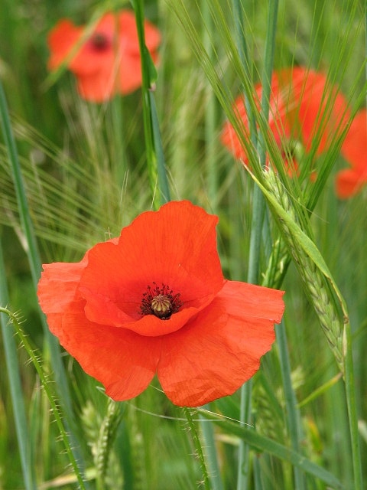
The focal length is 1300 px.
Query: How far should the jaws open to grab the red poppy flower at x=161, y=311? Report lengths in inches.
Result: 3.0
Query: what is distance between the crinkled red petal at x=95, y=339 and the poppy petal at x=153, y=265
Report lengths in inches.
Result: 1.4
Query: What length does the poppy petal at x=153, y=265 have? Report lengths in inches.
Result: 2.0
